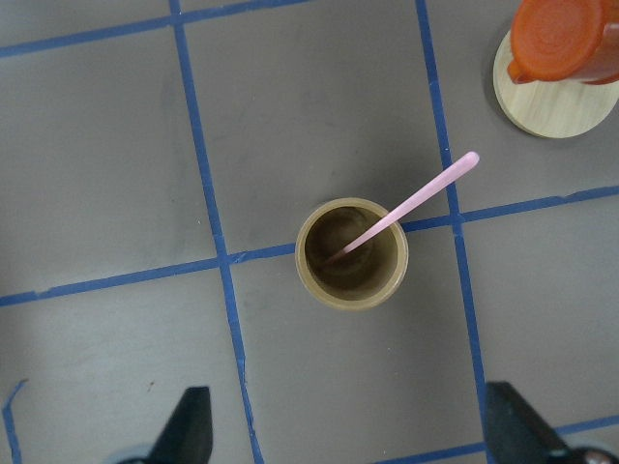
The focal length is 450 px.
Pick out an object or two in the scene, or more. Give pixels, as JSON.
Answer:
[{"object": "wooden cup", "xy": [351, 256]}]

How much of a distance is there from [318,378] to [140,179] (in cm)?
26.9

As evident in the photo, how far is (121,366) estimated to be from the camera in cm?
45.6

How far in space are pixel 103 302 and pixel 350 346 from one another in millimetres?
253

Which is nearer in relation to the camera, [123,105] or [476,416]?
[123,105]

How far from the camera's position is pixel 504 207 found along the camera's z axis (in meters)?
0.454

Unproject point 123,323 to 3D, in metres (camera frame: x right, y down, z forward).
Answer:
(-0.190, 0.092, 0.454)

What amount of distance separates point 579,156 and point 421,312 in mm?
225

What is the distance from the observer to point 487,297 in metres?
0.460

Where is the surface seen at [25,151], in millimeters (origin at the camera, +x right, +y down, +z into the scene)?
(-281, -80, 440)

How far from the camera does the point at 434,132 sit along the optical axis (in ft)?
1.469

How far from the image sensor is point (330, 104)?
44.4 cm

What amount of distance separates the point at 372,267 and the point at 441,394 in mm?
161

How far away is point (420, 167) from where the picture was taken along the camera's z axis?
1.476ft

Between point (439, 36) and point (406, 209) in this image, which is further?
point (439, 36)

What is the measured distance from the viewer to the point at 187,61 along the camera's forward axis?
438 millimetres

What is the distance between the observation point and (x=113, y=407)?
1.506 feet

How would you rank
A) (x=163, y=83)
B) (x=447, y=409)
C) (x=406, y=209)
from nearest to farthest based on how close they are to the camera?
(x=406, y=209) < (x=163, y=83) < (x=447, y=409)
